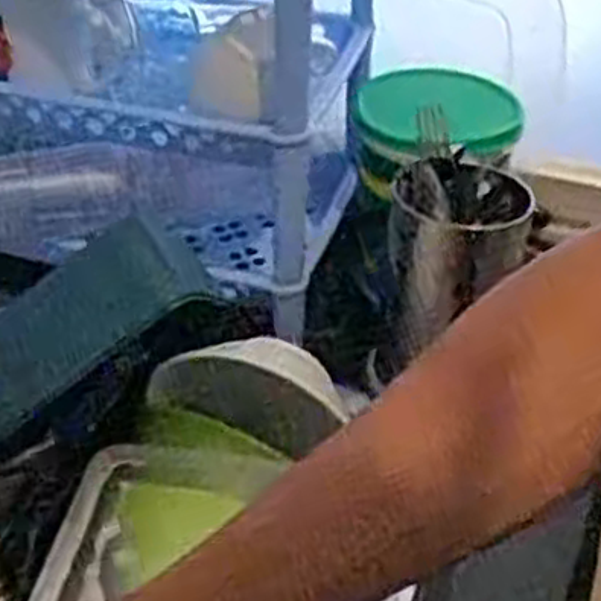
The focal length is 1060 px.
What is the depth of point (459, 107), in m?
0.805
